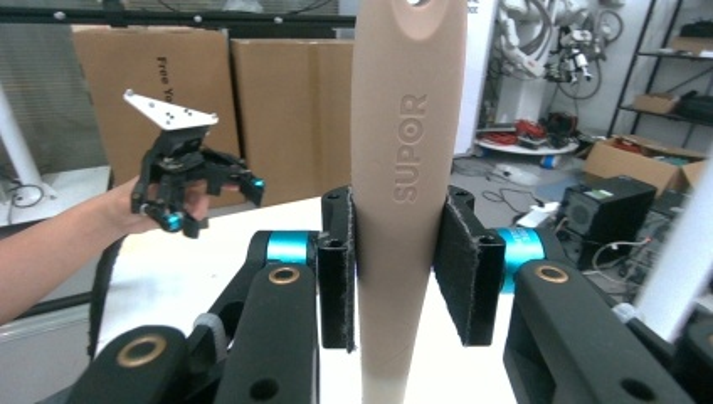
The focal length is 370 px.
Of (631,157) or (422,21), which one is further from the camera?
(631,157)

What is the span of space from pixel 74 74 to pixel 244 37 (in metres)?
1.078

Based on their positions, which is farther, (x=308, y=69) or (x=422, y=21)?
(x=308, y=69)

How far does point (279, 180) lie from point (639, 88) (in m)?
2.770

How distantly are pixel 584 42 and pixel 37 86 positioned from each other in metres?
3.563

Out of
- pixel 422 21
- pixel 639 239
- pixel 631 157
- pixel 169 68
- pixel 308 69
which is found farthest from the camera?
pixel 631 157

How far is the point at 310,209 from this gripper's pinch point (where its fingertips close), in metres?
0.673

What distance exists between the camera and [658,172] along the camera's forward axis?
6.708ft

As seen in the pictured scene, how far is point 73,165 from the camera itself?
2244mm

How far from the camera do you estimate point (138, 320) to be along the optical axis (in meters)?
0.481

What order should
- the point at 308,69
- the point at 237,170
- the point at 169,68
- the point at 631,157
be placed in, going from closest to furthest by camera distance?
1. the point at 237,170
2. the point at 169,68
3. the point at 308,69
4. the point at 631,157

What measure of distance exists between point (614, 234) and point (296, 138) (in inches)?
62.80

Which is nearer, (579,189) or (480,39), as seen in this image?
(579,189)

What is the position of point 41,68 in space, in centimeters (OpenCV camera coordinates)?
(-176.3, -75.5, 203.5)

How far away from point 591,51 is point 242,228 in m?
3.030

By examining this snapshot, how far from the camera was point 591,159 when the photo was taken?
7.984 ft

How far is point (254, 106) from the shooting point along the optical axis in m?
1.867

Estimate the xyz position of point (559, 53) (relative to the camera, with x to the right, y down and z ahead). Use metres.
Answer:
(1.552, -1.140, 2.760)

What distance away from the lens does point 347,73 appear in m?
2.005

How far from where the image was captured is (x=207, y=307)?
0.507 metres

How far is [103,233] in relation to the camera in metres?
0.445

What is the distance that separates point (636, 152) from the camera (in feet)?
7.611

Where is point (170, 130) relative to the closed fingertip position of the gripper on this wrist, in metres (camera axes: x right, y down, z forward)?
(-0.206, -0.086, 0.276)

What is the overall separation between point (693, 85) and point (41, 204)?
3.952 meters

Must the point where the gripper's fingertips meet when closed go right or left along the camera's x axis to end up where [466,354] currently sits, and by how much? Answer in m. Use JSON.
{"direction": "right", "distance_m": 0.125}

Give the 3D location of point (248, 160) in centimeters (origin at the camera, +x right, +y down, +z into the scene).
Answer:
(-58.1, -22.8, 197.9)

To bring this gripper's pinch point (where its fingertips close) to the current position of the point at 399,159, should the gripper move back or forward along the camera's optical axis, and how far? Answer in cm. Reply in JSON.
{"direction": "back", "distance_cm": 2.6}
